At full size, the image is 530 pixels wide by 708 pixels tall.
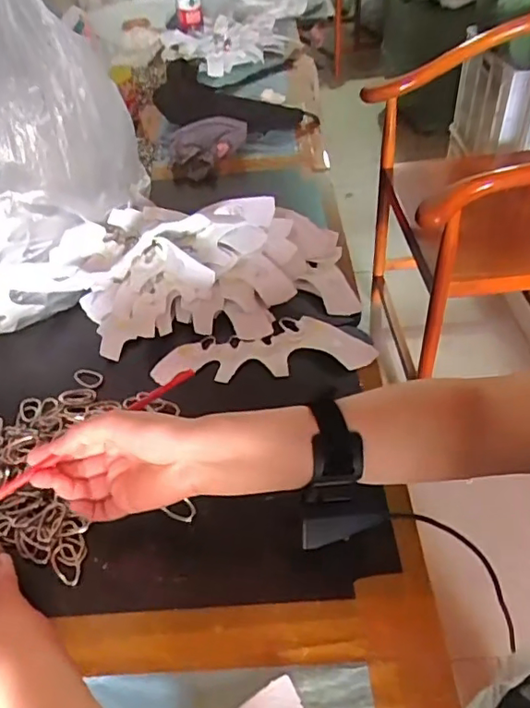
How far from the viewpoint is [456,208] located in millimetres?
976

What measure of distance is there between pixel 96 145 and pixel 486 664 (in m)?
1.065

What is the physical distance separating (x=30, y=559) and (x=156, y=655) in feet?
0.428

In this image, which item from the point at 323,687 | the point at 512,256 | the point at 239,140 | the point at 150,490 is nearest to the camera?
the point at 323,687

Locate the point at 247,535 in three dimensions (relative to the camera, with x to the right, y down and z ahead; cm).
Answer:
(-1.4, 15.1, 46.7)

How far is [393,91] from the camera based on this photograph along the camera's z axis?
1325mm

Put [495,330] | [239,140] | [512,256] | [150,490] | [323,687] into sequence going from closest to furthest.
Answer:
[323,687], [150,490], [239,140], [512,256], [495,330]

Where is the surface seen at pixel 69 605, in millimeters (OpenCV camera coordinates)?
(-147, 189, 421)

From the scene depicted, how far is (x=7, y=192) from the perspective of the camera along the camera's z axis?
1.872ft

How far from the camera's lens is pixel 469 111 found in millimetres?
1943

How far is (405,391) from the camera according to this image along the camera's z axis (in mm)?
422

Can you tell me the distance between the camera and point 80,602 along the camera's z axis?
0.423m

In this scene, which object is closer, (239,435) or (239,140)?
(239,435)

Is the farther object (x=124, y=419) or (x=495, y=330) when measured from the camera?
(x=495, y=330)

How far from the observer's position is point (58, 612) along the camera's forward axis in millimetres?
417

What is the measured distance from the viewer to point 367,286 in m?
1.945

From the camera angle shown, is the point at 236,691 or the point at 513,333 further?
the point at 513,333

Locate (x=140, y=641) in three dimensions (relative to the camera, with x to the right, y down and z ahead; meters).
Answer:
(-0.088, 0.204, 0.397)

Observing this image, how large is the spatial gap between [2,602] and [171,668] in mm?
124

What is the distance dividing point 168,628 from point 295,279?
1.310ft

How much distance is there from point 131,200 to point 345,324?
0.318 metres

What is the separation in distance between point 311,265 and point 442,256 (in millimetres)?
480

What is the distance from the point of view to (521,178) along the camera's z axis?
93.9cm
